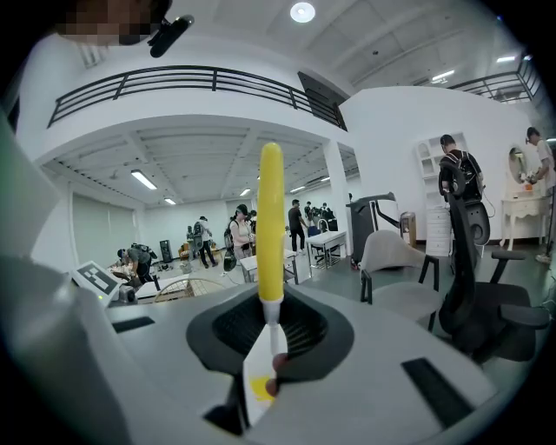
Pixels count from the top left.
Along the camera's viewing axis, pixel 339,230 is 2.5 m out.
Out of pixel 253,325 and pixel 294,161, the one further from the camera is pixel 294,161.
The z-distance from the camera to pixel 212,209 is 5.5 m.
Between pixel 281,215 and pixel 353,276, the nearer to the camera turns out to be pixel 281,215.
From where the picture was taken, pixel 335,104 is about 2.9 m away.
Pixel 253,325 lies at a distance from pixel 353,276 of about 2.0 m.
